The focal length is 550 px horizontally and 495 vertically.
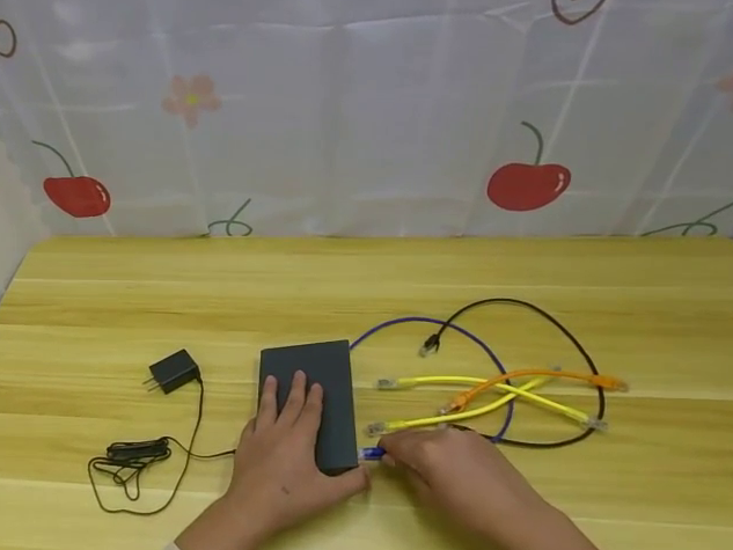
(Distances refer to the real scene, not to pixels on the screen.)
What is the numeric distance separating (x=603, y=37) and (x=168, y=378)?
60.6cm

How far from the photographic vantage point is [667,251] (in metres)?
0.812

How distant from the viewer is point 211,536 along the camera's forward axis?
0.440m

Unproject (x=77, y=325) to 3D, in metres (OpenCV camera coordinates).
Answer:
(-0.371, 0.073, 0.657)

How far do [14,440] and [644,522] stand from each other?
0.618 meters

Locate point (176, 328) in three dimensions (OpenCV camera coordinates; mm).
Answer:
(-238, 76, 667)

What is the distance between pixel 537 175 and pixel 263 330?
40.3 cm

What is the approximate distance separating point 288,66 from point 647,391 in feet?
1.782

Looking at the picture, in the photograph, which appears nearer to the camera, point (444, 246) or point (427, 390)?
point (427, 390)

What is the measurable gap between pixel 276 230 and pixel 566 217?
38.6cm

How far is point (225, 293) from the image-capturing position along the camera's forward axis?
0.717m

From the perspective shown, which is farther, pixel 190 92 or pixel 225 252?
pixel 225 252

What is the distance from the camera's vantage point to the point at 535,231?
2.689 feet

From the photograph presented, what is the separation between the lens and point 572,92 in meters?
0.667

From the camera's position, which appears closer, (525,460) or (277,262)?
(525,460)

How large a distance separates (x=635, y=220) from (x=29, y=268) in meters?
0.836

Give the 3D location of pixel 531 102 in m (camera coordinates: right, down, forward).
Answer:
(0.178, -0.213, 0.675)

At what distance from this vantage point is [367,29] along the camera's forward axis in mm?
592

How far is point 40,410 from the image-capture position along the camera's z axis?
0.565 m

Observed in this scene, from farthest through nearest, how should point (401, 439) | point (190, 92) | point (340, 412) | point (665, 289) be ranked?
1. point (665, 289)
2. point (190, 92)
3. point (340, 412)
4. point (401, 439)

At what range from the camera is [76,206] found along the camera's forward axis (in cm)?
73.1

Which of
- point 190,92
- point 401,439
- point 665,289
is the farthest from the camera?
point 665,289

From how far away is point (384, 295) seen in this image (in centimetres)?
73.2
